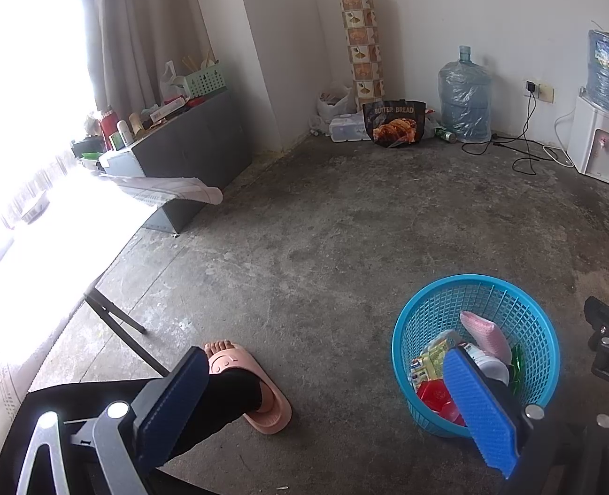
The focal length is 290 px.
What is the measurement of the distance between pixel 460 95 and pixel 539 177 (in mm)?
507

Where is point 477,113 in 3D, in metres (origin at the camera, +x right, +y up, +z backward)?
(0.782, 0.644, -1.068)

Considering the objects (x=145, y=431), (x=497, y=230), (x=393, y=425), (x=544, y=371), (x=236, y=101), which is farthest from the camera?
(x=236, y=101)

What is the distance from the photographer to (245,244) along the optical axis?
928 millimetres

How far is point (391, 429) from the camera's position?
0.434 meters

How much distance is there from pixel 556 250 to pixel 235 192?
121.7 centimetres

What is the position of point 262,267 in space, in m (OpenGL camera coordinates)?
(-0.122, -0.056, -0.827)

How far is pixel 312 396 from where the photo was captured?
20.55 inches

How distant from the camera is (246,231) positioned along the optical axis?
0.975 metres

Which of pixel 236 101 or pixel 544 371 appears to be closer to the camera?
pixel 544 371

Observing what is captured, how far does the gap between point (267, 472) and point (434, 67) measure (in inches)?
69.33

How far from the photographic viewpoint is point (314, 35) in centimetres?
132.8

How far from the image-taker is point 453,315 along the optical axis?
1.419 ft

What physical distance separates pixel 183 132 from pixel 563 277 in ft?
4.497

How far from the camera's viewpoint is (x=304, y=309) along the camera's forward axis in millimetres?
686

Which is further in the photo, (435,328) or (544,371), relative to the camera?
(435,328)

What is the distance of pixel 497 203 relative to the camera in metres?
0.815
